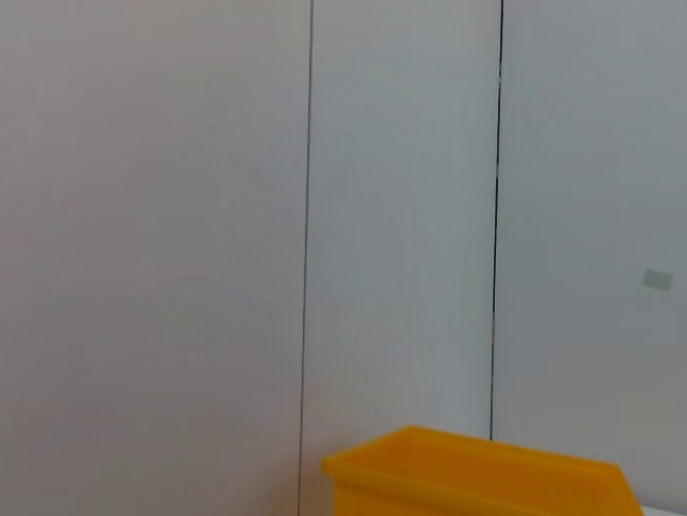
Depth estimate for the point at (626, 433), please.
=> That's 78.8 cm.
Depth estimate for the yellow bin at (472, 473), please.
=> That's 54.7 cm.
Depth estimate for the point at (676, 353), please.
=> That's 75.9 cm.
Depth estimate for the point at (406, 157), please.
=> That's 69.4 cm.
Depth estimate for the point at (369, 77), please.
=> That's 63.2 cm.
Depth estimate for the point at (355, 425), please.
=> That's 62.5 cm.
